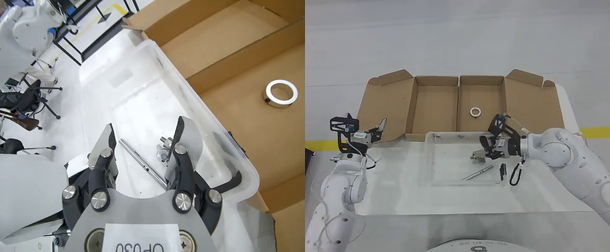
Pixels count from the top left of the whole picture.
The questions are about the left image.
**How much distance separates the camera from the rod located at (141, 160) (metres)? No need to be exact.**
Estimated at 0.26 m.

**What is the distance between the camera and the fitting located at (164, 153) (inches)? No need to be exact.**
Looks like 10 in.

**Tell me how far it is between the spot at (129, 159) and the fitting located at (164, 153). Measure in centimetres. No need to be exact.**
About 9 cm.

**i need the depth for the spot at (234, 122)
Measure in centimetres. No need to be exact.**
Maybe 21 cm.

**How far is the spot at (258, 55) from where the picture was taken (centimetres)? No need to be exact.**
20 cm from the camera.

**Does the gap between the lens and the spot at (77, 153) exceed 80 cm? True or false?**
True

